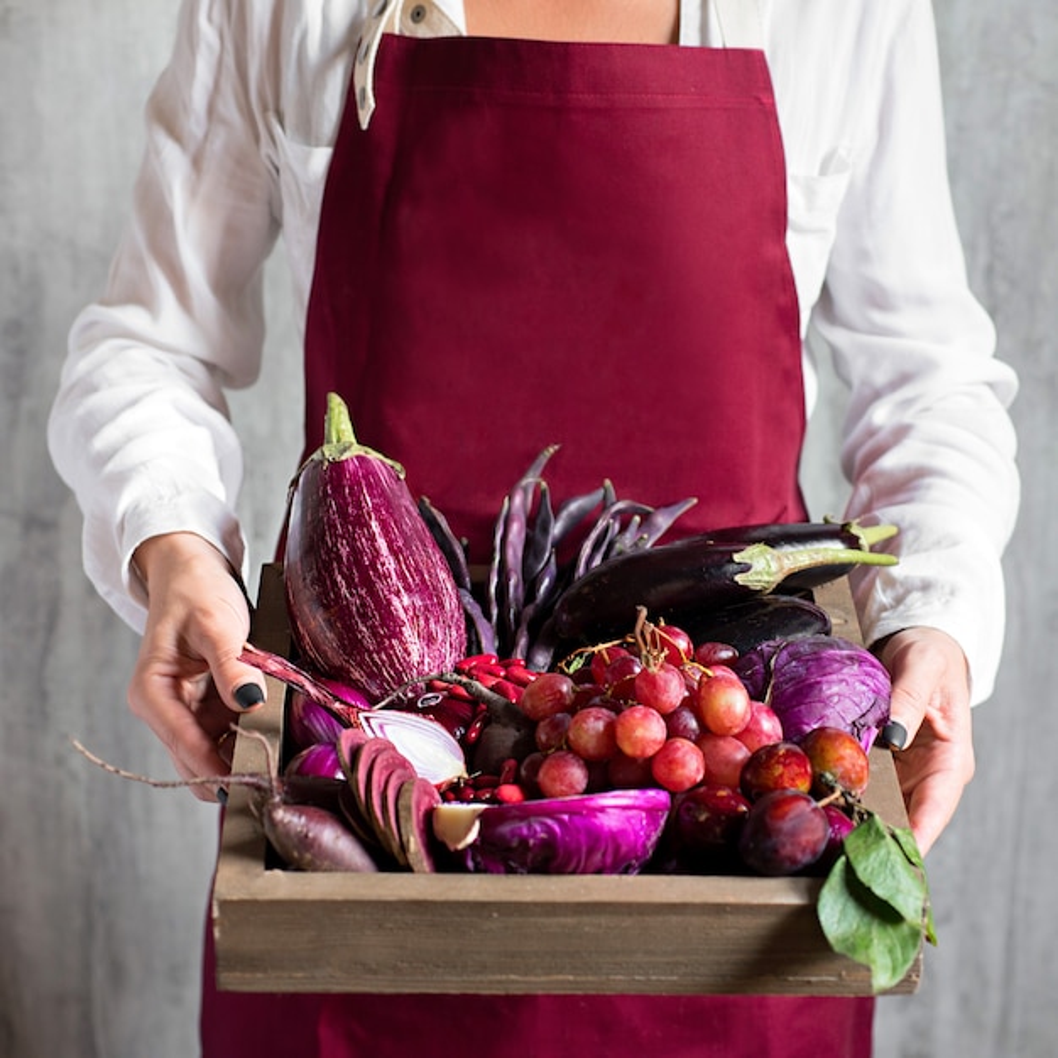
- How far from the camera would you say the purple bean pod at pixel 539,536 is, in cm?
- 135.2 cm
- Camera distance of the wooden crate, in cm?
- 100.1 cm
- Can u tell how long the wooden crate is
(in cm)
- 32.0 cm
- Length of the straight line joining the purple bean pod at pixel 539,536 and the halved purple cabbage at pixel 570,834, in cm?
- 36.5 cm
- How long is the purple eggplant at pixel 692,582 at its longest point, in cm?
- 18.6 cm
